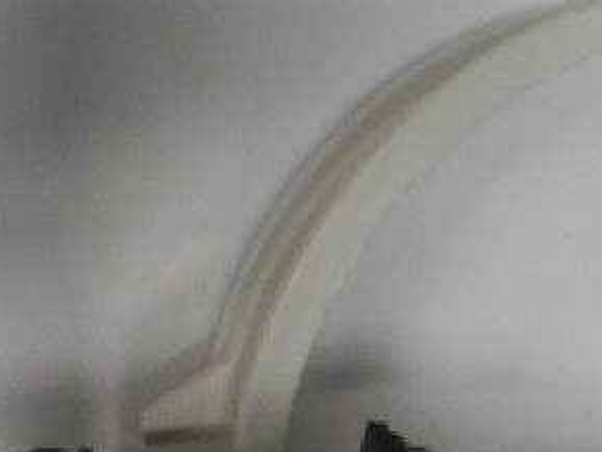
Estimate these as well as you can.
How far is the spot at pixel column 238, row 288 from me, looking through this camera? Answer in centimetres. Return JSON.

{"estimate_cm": 14}

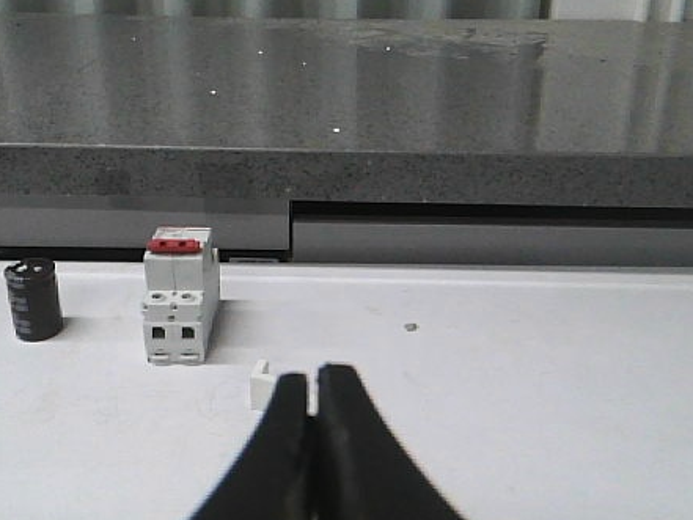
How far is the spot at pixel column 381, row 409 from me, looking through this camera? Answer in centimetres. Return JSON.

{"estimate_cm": 44}

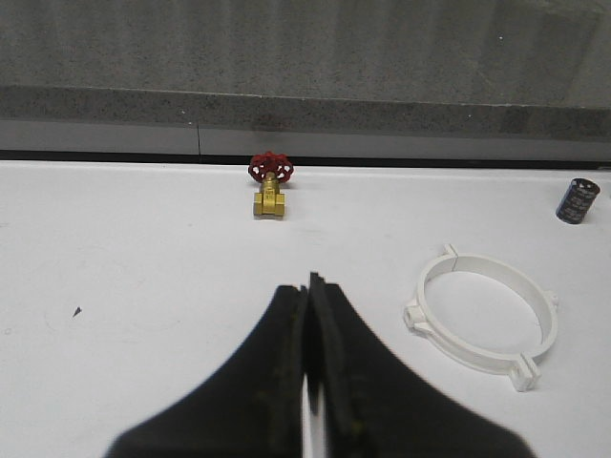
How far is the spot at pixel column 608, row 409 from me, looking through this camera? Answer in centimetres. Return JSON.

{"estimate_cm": 37}

